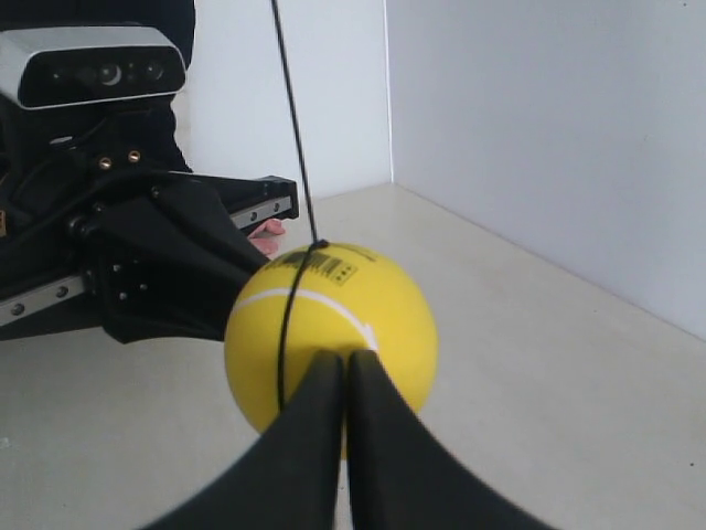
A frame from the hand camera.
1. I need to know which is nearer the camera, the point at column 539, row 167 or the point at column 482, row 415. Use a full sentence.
Checking the point at column 539, row 167 against the point at column 482, row 415, the one with less depth is the point at column 482, row 415.
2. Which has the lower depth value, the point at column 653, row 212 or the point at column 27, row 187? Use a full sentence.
Checking the point at column 653, row 212 against the point at column 27, row 187, the one with less depth is the point at column 27, row 187.
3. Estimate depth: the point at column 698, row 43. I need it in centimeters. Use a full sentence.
The point at column 698, row 43 has a depth from the camera of 42.6 cm.
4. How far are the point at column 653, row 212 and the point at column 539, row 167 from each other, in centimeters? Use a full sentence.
Taking depth into account, the point at column 653, row 212 and the point at column 539, row 167 are 14.8 cm apart.
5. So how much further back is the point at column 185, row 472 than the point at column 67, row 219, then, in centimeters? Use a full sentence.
The front-to-back separation from the point at column 67, row 219 back to the point at column 185, row 472 is 20.2 cm.
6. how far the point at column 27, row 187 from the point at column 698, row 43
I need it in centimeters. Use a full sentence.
The distance separating the point at column 27, row 187 and the point at column 698, row 43 is roughly 46.9 cm.
